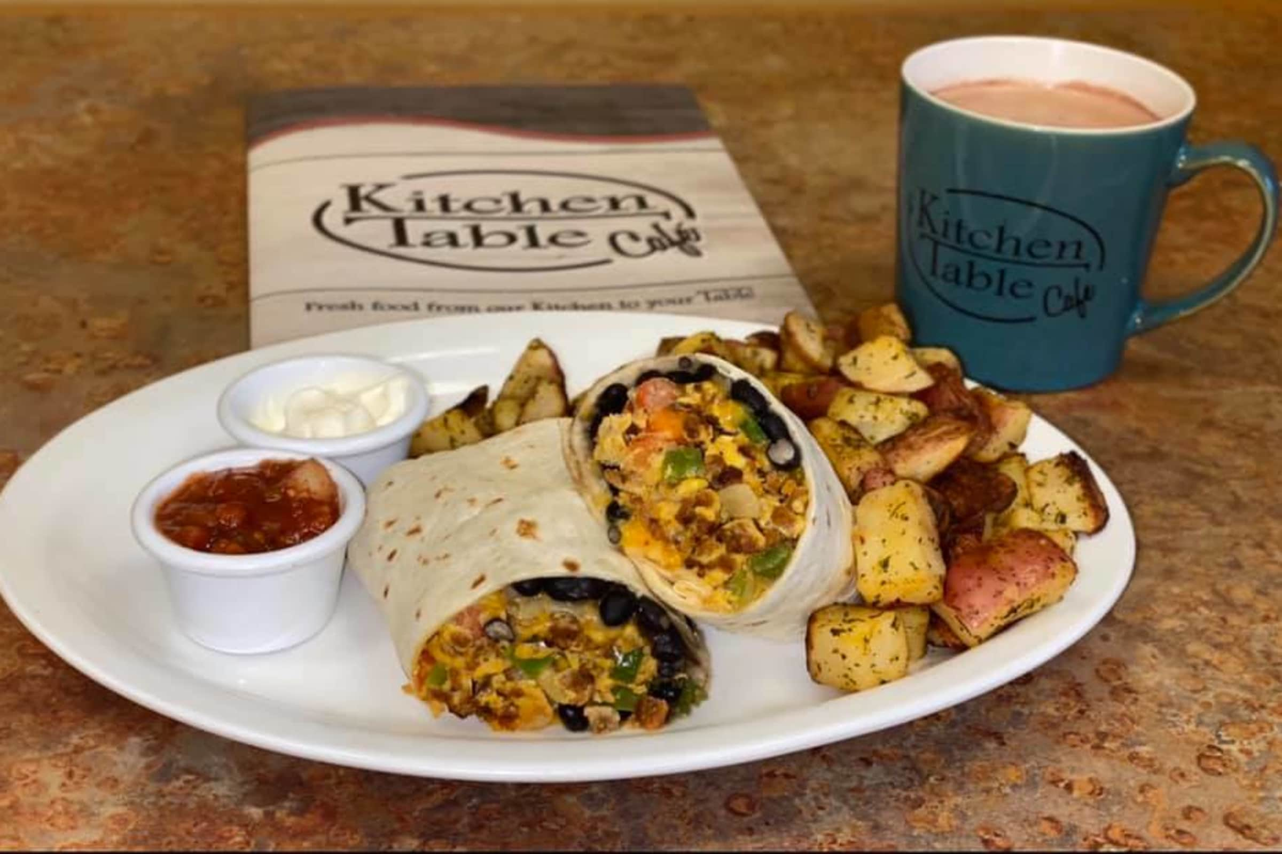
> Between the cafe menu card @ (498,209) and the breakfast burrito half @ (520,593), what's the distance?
That's roughly 34.8 cm.
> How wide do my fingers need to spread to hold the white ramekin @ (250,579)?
It measures about 5.8 cm.
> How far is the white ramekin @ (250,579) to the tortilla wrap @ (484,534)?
I'd say 6.5 cm.
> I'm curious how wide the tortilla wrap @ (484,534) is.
7.0 cm
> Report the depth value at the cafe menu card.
Maybe 102.2 cm.
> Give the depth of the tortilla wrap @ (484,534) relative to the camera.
Around 71.6 cm.
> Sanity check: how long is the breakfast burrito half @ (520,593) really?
It comes to about 10.3 cm.
